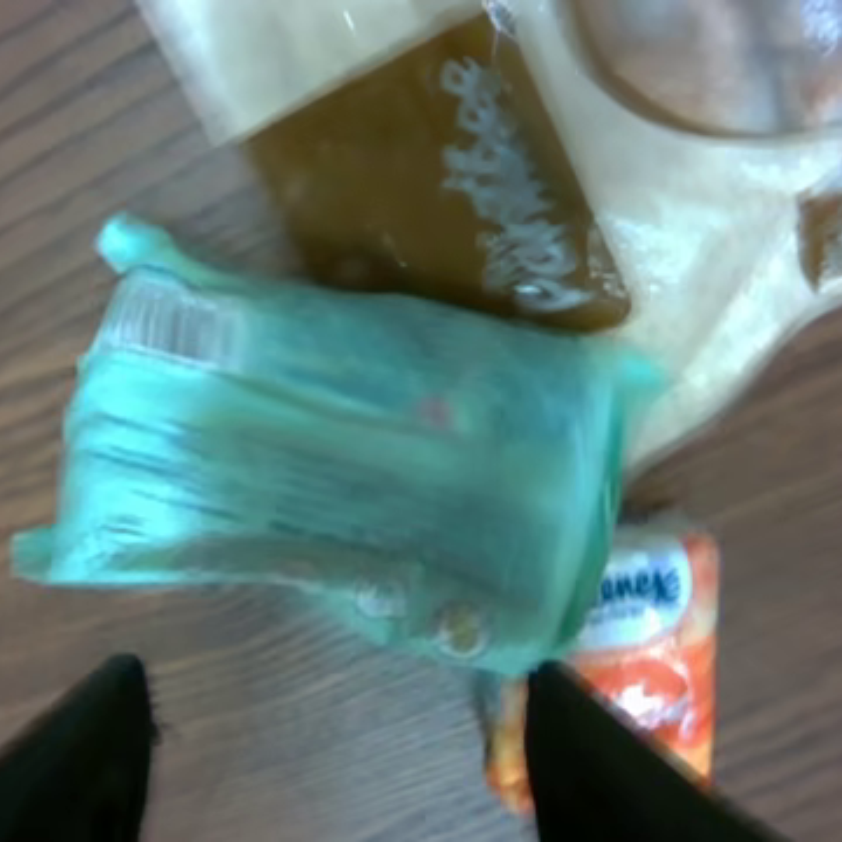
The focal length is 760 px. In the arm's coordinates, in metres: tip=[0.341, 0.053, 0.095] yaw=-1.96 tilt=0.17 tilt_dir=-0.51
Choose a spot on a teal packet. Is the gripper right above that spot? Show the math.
Teal packet: pixel (347, 445)
Going straight down, the gripper lands at: (338, 502)
Offset right in the picture: about 0.002 m
Offset up in the picture: about 0.012 m
Picture right, in the arm's axes = (cos(yaw), sin(yaw)) = (cos(-1.96), sin(-1.96)) = (-0.379, -0.925)
Picture up, in the arm's axes = (-sin(yaw), cos(yaw)) = (0.925, -0.379)
Move = offset right * picture right + offset up * picture up = 0.002 * (-0.379, -0.925) + 0.012 * (0.925, -0.379) = (0.010, -0.006) m
Goal = tip + move = (0.341, 0.053) + (0.010, -0.006) = (0.351, 0.047) m
Length of the move = sqrt(0.010^2 + (-0.006)^2) = 0.012 m
Lined up (within 0.02 m)? 0.012 < 0.02, so yes
